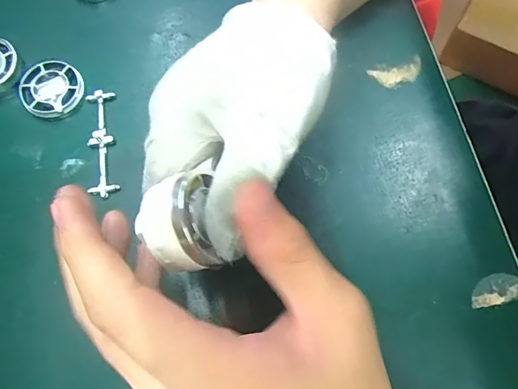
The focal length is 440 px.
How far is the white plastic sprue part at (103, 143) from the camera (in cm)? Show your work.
Edge pixels: (101, 90), (103, 199)
Real span ≈ 6.8 cm
Span in pixels = √((103 − 101)² + (199 − 90)²) = 109 px
Depth = focal length × real span ÷ span in pixels = 440 × 6.8 ÷ 109 = 27.4 cm
